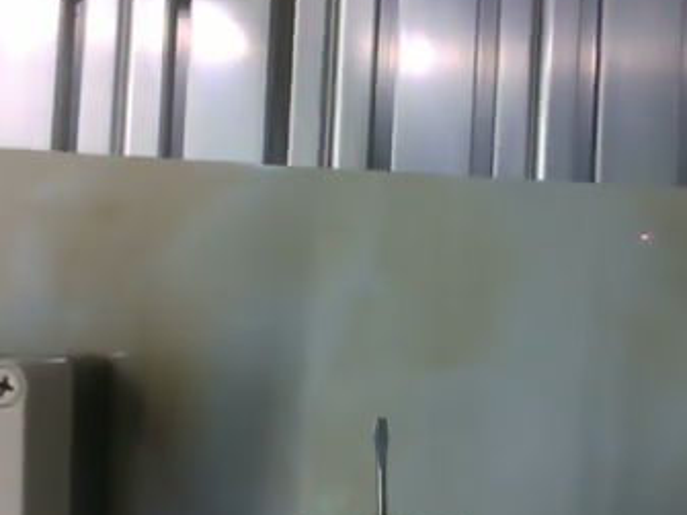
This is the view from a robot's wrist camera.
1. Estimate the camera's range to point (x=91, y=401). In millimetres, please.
About 335 millimetres
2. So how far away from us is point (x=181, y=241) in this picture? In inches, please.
About 13.8 inches
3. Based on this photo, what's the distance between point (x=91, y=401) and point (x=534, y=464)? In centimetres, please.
About 16.3 centimetres
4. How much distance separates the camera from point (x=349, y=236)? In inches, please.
About 13.7 inches
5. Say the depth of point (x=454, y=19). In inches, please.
About 14.1 inches
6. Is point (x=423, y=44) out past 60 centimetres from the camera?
Nope
